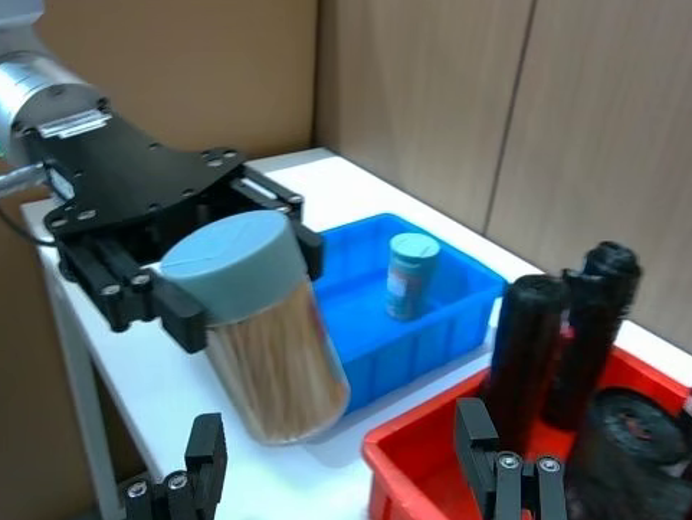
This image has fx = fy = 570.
Out of the held tub at (262,334) and the spot at pixel (307,471), which one is the farther away? -> The spot at pixel (307,471)
Out of the spot at pixel (64,231) and the spot at pixel (99,167), which one is the farther away? -> The spot at pixel (99,167)
Out of the spot at pixel (335,509) and the spot at pixel (510,465), which one is the farther away? -> The spot at pixel (335,509)
Where along the depth axis is the spot at pixel (630,288), counting from the camera? -> Approx. 410 mm
Tell me the distance from the camera to the spot at pixel (613,285). -> Approx. 410 mm
